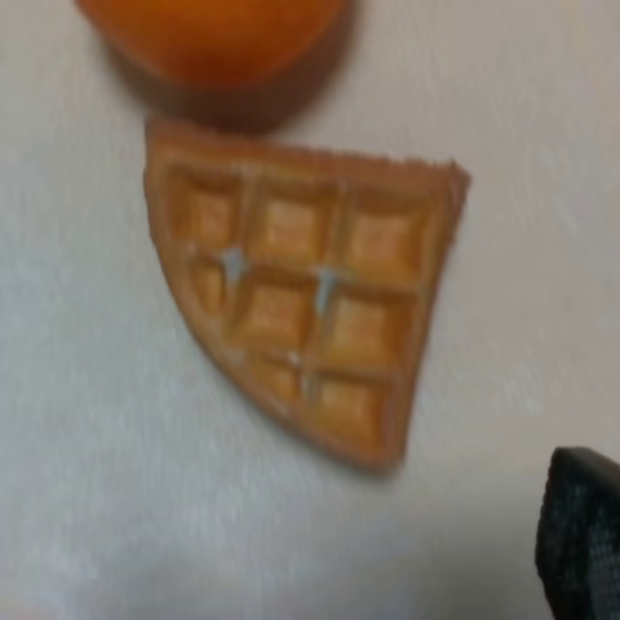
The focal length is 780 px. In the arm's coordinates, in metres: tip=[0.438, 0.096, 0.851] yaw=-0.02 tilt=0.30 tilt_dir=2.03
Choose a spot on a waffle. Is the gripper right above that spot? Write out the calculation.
Waffle: pixel (309, 317)
Going straight down, the gripper lands at: (258, 388)
Error right in the picture ≈ 0.013 m
Error up in the picture ≈ 0.018 m
Picture right, in the arm's axes = (cos(yaw), sin(yaw)) = (cos(-0.02), sin(-0.02)) = (1.000, -0.020)
Picture up, in the arm's axes = (-sin(yaw), cos(yaw)) = (0.020, 1.000)
Move = error right × picture right + error up × picture up = 0.013 × (1.000, -0.020) + 0.018 × (0.020, 1.000) = (0.013, 0.018) m
Goal = tip + move = (0.438, 0.096) + (0.013, 0.018) = (0.451, 0.114) m
Length of the move = √(0.013² + 0.018²) = 0.022 m
Lined up (within 0.02 m)? 0.022 ≥ 0.02, so no
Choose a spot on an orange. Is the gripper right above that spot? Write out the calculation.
Orange: pixel (212, 26)
Going straight down, the gripper lands at: (258, 388)
Error right in the picture ≈ -0.010 m
Error up in the picture ≈ 0.084 m
Picture right, in the arm's axes = (cos(yaw), sin(yaw)) = (cos(-0.02), sin(-0.02)) = (1.000, -0.020)
Picture up, in the arm's axes = (-sin(yaw), cos(yaw)) = (0.020, 1.000)
Move = error right × picture right + error up × picture up = -0.010 × (1.000, -0.020) + 0.084 × (0.020, 1.000) = (-0.008, 0.084) m
Goal = tip + move = (0.438, 0.096) + (-0.008, 0.084) = (0.430, 0.180) m
Length of the move = √((-0.008)² + 0.084²) = 0.084 m
Lined up (within 0.02 m)? 0.084 ≥ 0.02, so no
